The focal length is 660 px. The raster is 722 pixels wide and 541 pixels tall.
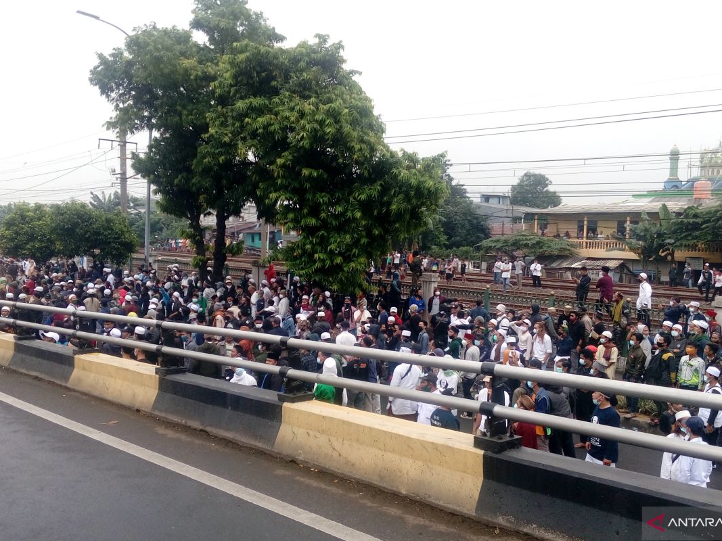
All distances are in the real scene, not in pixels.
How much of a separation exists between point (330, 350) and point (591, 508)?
6.71 feet

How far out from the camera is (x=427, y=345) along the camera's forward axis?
11711 mm

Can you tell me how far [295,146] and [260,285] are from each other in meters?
6.53

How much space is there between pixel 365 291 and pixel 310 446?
11979mm

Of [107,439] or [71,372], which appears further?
[71,372]

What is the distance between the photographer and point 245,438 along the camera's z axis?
539cm

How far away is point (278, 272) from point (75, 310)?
13942 millimetres

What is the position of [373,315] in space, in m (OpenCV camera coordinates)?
(0.32, 1.11, 16.29)

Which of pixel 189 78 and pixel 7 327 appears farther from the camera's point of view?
pixel 189 78

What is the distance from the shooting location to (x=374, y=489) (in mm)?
4427

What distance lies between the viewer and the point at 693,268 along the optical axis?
3163cm

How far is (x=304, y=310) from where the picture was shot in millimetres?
14946

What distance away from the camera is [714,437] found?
892 centimetres

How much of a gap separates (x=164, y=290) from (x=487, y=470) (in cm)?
1655

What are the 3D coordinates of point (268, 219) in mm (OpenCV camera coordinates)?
(-2451, -1360, 17626)

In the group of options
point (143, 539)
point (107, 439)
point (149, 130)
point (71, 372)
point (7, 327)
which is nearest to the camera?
point (143, 539)

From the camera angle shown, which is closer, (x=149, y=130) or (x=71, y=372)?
(x=71, y=372)

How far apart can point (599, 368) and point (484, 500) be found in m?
5.52

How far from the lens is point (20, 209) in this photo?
95.1 ft

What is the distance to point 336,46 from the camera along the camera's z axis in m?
16.2

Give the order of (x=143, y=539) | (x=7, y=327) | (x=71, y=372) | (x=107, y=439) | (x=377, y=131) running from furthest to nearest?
(x=377, y=131) > (x=7, y=327) > (x=71, y=372) > (x=107, y=439) > (x=143, y=539)

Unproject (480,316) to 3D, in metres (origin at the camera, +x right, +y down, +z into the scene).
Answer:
(2.45, 0.95, 13.61)

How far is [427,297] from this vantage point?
1751 centimetres
